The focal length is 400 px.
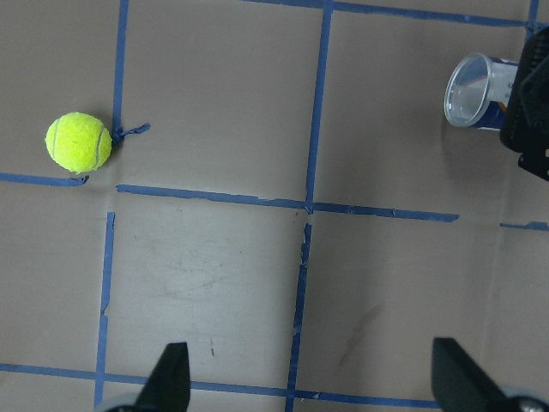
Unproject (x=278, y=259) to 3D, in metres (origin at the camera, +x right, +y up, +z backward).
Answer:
(0.000, -0.067, -0.491)

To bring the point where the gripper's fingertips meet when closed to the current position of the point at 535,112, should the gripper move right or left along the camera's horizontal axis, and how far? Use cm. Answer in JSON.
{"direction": "right", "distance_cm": 17.2}

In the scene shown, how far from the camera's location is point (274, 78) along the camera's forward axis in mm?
475

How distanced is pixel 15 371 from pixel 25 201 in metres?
0.22

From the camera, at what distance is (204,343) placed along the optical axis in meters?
0.50

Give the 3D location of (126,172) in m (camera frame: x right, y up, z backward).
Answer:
(-0.184, 0.040, -0.482)

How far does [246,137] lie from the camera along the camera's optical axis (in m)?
0.48

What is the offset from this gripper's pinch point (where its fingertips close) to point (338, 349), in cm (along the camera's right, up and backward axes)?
(6.4, -12.4, -34.0)

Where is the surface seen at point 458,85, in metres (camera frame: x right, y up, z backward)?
(0.202, 0.134, -0.444)

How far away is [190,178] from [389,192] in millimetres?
243

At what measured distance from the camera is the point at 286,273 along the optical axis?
49.2cm

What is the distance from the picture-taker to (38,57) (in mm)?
471

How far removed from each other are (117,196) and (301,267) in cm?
24.2

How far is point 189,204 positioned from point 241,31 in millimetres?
216

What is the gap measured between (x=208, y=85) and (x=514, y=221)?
41.0cm

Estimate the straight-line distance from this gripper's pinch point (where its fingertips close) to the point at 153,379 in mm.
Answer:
65

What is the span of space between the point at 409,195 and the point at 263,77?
227 millimetres

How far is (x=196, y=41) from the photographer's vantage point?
0.47 metres

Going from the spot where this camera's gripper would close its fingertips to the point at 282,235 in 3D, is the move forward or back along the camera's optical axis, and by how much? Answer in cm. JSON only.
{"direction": "forward", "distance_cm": 32.9}

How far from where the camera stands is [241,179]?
0.48 metres

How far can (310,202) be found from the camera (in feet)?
1.60

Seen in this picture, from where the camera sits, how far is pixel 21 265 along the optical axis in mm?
489
